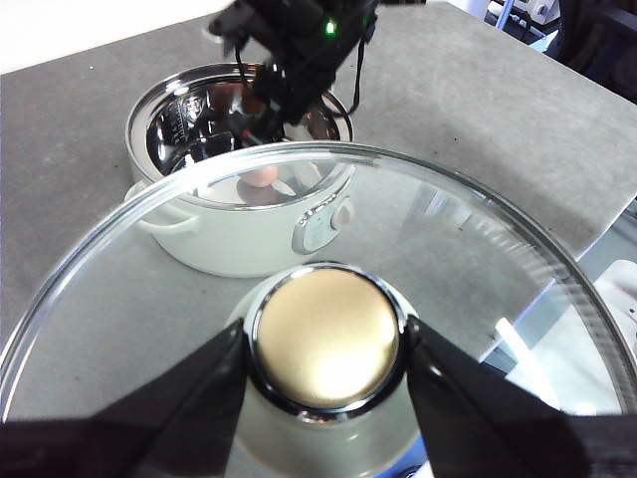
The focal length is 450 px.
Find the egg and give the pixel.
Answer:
(261,180)

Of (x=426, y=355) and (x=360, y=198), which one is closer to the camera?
(x=426, y=355)

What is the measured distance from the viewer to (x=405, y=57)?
856 millimetres

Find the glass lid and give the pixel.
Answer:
(479, 269)

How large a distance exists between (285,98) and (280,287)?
0.340 m

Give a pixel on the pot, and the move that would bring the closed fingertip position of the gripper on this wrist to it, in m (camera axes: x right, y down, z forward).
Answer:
(228, 249), offset (-0.097, -0.017, 0.319)

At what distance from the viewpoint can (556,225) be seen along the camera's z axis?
2.052 feet

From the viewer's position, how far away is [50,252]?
1.699 ft

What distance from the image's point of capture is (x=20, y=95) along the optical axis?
0.678 m

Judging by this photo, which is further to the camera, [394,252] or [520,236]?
[394,252]

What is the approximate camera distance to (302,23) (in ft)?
1.171

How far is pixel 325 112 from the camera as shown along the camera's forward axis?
0.529 meters

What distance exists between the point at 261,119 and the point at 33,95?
449 mm

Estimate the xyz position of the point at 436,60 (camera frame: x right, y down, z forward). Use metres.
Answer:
(0.209, -0.340, 0.858)

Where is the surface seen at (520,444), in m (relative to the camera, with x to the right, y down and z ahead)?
(0.029, 0.030, 0.067)

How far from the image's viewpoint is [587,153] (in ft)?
2.385

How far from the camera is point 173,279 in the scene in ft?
1.680

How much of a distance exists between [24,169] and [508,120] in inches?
28.59

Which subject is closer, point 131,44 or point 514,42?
point 131,44

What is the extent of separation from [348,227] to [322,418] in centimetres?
42.9
